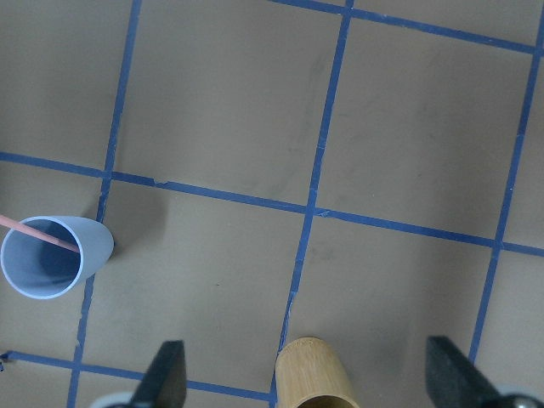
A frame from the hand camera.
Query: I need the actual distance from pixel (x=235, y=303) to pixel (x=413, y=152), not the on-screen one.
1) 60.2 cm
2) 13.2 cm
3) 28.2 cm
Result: 3)
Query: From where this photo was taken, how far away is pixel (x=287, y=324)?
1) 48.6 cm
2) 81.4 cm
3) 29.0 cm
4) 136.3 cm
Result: 1)
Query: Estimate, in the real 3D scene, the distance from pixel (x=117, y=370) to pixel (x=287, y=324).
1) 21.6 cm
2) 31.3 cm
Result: 1)
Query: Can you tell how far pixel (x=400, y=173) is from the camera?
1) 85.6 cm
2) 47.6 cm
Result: 2)
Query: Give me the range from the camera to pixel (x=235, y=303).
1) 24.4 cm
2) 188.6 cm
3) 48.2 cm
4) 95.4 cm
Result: 3)
